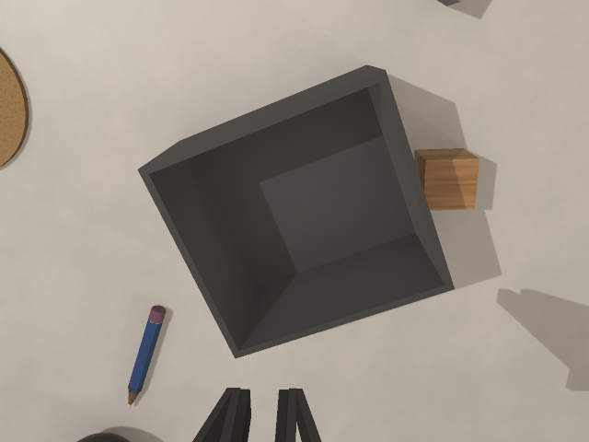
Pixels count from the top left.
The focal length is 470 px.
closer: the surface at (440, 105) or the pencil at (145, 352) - the surface at (440, 105)
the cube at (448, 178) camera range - 27.4 cm
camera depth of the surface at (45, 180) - 31.6 cm
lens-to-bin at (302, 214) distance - 31.4 cm
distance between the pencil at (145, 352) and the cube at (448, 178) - 24.6 cm
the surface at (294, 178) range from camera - 30.6 cm
